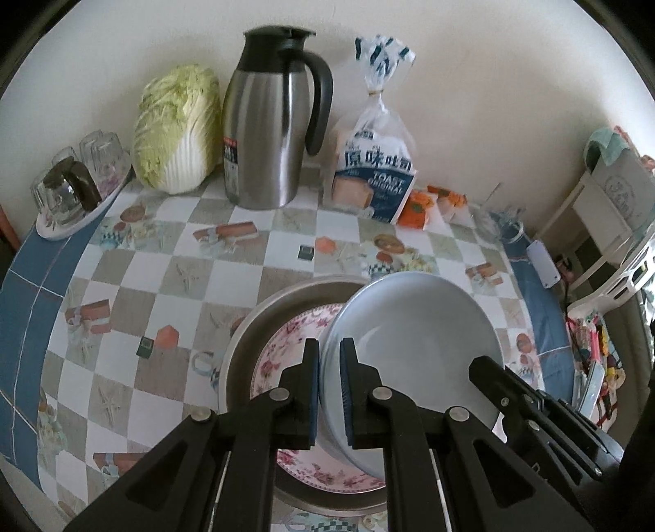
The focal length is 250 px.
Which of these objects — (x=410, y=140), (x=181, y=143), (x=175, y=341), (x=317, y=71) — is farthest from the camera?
(x=410, y=140)

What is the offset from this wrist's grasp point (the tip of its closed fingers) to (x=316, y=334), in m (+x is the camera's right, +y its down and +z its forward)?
(-0.010, 0.019, 0.118)

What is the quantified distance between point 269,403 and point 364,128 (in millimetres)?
340

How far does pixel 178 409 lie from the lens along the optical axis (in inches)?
8.12

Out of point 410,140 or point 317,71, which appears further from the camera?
point 410,140

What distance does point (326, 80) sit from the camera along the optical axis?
0.675ft

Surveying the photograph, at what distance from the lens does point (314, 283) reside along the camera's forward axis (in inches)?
10.12

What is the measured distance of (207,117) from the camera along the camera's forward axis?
0.269 m

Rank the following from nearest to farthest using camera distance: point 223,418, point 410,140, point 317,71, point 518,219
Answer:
point 223,418 < point 317,71 < point 410,140 < point 518,219

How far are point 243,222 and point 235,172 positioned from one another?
3.03 inches

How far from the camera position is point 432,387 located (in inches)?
5.83

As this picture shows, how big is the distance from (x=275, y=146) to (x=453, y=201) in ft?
1.160

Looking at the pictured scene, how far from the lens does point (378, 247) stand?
378 mm

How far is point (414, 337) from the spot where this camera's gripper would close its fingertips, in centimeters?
6.7

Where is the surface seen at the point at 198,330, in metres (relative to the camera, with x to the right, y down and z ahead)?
(-0.147, 0.056, 0.259)

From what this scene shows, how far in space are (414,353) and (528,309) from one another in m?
0.413

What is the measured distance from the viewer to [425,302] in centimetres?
15.4

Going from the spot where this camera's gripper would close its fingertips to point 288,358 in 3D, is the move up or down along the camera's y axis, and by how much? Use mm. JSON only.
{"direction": "down", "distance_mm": 39}

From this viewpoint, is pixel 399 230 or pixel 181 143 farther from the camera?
pixel 399 230

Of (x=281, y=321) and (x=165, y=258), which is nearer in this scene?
(x=281, y=321)

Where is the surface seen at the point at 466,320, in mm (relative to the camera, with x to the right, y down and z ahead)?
(91, 25, 144)

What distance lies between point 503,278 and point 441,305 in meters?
0.384

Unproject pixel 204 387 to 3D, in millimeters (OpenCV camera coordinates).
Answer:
(-130, 113, 227)

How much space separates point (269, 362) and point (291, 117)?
294 millimetres

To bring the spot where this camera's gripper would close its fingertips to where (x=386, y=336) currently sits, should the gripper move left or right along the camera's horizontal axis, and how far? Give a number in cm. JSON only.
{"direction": "right", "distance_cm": 4.0}

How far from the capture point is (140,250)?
0.292 m

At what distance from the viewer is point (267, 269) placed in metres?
0.321
